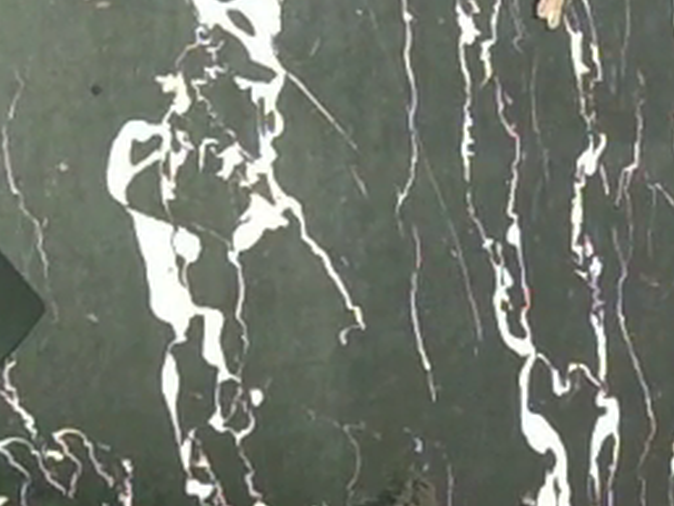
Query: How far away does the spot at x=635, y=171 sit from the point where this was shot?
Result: It's 44.5 centimeters away.
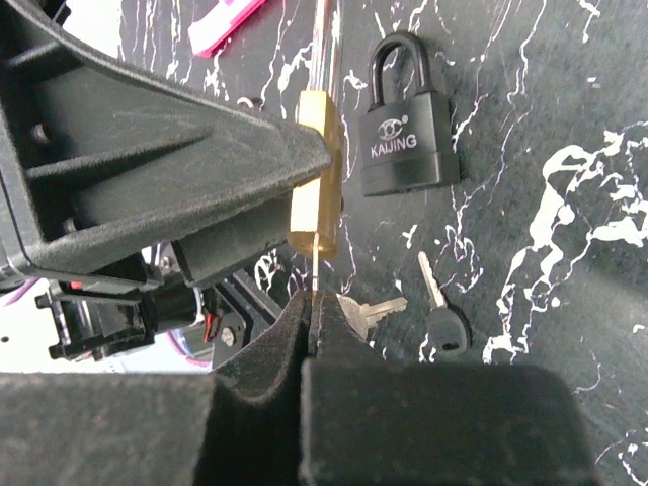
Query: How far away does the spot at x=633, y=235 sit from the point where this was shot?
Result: It's 18.3 centimeters away.
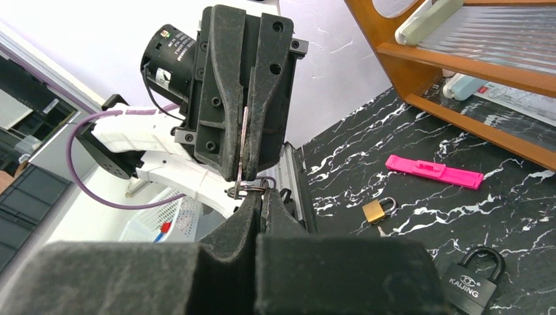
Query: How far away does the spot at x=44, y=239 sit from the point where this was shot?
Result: It's 198.3 centimeters away.
